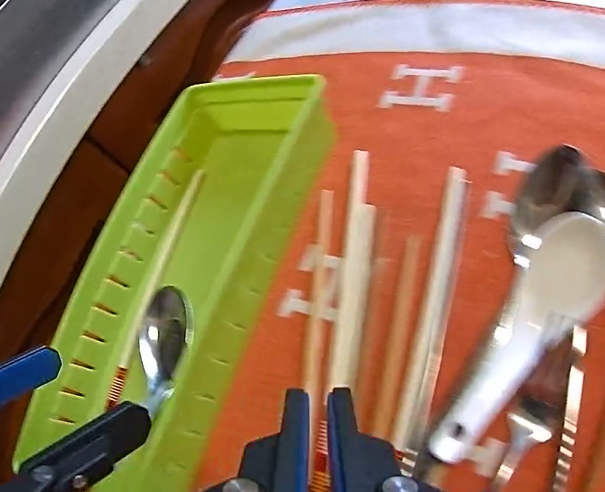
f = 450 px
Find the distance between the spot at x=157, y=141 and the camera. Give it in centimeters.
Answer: About 29.7 centimeters
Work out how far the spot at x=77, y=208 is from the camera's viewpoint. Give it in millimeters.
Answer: About 367 millimeters
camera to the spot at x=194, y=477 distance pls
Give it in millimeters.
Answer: About 218 millimeters
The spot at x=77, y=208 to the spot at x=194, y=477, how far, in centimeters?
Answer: About 26.3 centimeters
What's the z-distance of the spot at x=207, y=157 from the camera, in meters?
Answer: About 0.332 meters
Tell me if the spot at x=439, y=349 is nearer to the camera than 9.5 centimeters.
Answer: Nope
